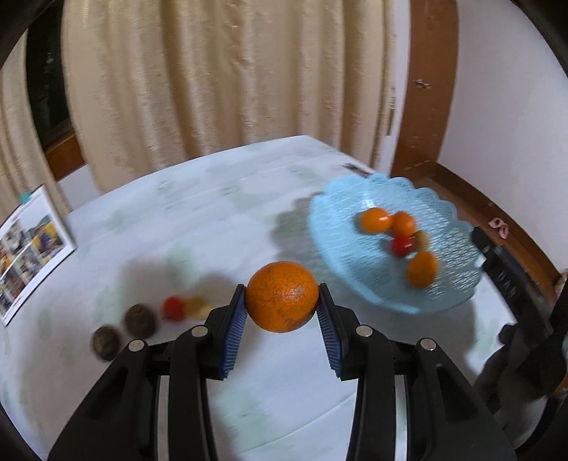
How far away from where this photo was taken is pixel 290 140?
1.642 ft

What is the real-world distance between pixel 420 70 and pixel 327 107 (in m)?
0.996

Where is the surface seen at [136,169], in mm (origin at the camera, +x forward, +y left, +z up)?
(533, 440, 197)

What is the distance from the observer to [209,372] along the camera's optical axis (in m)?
0.062

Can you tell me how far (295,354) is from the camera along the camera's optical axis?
17.2cm

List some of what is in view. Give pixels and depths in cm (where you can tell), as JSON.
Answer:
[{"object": "basket", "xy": [391, 248], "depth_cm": 24.3}, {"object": "table", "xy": [213, 220], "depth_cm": 30.1}, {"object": "photo card", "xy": [32, 248]}]

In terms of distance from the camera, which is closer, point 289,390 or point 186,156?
point 289,390

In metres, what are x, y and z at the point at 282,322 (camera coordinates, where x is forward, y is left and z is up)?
(0.098, 0.000, -0.042)

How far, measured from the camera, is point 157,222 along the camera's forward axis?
0.990 feet

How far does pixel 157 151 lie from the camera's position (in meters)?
0.479

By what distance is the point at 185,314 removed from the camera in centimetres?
18.4

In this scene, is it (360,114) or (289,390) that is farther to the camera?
(360,114)

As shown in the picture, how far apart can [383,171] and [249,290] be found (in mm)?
1525

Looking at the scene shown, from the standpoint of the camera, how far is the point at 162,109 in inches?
19.66

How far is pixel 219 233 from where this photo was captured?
282 mm

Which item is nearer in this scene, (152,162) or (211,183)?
(211,183)

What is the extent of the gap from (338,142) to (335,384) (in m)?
0.861

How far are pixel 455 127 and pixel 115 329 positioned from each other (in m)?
2.573
